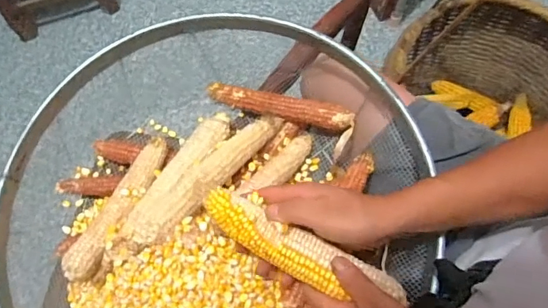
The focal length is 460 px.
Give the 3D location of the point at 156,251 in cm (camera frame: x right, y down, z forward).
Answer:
(-13.4, 11.1, 50.4)

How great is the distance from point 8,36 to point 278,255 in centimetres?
107.9

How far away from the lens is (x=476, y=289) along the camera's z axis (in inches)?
15.35

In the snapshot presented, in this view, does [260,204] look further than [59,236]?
No

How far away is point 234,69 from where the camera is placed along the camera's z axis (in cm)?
114.2

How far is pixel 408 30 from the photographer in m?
0.823

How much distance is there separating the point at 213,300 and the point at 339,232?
16.2 cm

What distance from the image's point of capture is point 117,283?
505 millimetres

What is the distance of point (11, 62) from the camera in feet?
3.704

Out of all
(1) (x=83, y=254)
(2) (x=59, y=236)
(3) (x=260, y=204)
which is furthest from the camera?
(2) (x=59, y=236)

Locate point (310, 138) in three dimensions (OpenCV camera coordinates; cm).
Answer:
(4.8, -1.9, 61.6)

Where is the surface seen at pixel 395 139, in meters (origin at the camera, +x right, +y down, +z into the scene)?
(0.148, -0.017, 0.568)

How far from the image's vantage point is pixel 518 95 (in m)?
0.984

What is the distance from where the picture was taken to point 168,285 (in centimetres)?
49.3

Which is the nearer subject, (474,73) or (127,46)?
(127,46)

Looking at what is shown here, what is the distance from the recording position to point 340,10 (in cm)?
75.1

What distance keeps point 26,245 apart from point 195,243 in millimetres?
635

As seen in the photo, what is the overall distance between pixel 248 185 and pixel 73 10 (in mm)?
877

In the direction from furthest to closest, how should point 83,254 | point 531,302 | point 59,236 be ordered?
point 59,236 → point 83,254 → point 531,302

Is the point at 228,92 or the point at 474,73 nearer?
the point at 228,92

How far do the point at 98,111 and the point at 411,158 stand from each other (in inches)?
32.03

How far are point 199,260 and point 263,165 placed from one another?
150 mm

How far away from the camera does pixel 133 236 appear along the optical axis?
504 millimetres
